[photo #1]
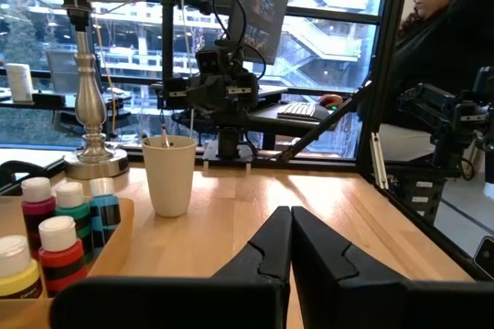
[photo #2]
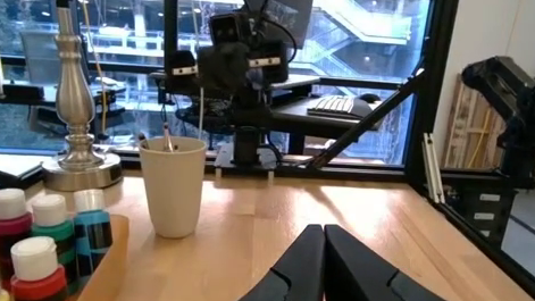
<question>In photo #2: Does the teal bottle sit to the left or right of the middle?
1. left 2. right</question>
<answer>1</answer>
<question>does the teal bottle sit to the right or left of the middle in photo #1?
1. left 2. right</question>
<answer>1</answer>
